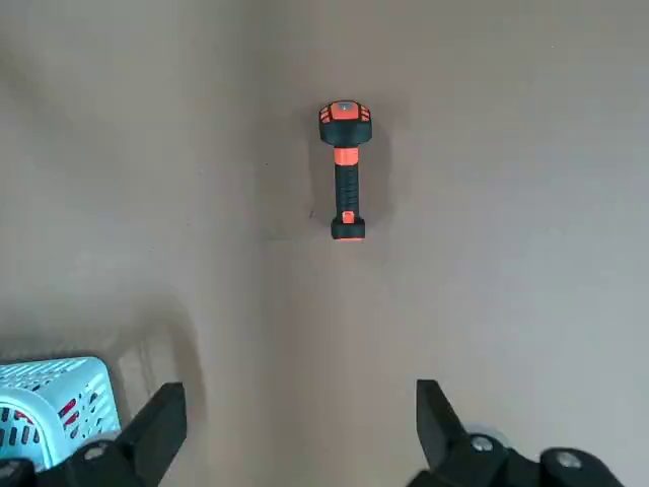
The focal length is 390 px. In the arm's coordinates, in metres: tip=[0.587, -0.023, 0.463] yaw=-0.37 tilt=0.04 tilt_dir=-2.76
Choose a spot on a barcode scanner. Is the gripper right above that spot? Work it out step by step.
Barcode scanner: at (345, 167)
Going straight down, the gripper lands at: (330, 238)
Error right in the image ~ 0.022 m
Error up in the image ~ 0.103 m
Image right, in the arm's axes = (cos(yaw), sin(yaw)) = (cos(-0.37), sin(-0.37)) = (0.932, -0.362)
Image up, in the arm's axes = (-sin(yaw), cos(yaw)) = (0.362, 0.932)
Move = error right * image right + error up * image up = 0.022 * (0.932, -0.362) + 0.103 * (0.362, 0.932) = (0.058, 0.088) m
Goal = tip + move = (0.587, -0.023) + (0.058, 0.088) = (0.645, 0.065) m
Distance to move = sqrt(0.058**2 + 0.088**2) = 0.105 m
Lined up (within 0.02 m)? 0.105 >= 0.02, so no
